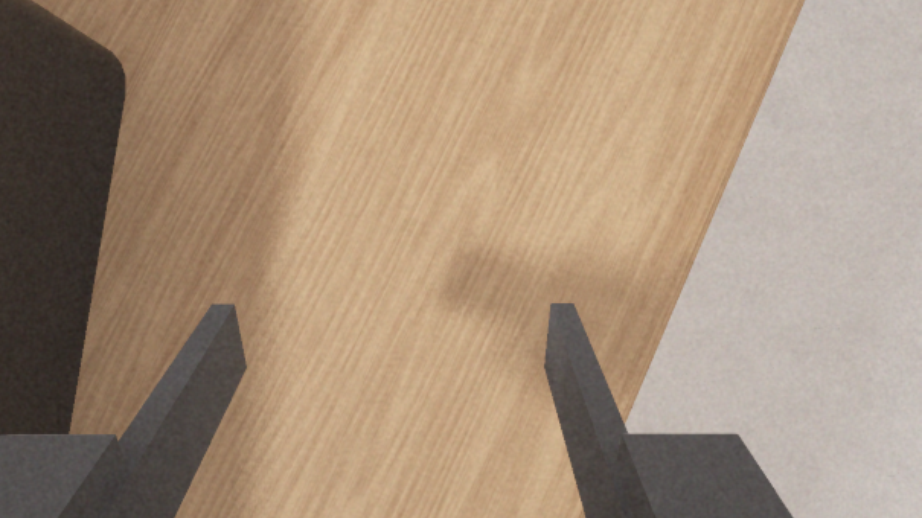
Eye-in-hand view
(1) alignment move for the spot at pixel (x=20, y=168)?
Solution: Move 10.2 cm to the left and 1.9 cm up to align with the spot at pixel (x=20, y=168).
(2) Is the spot at pixel (x=20, y=168) still farther away than 2.2 cm along the line the tool tip is pointing? (Y/N)
Solution: Y
(3) Tell me if the tool tip is pointed at the spot at pixel (x=171, y=229) with no more than 3.8 cm of miss. (Y/N)
Solution: N
(4) Tool tip moves 4 cm along its heading. Still short of the spot at pixel (x=171, y=229) afterwards? (Y/N)
Solution: Y
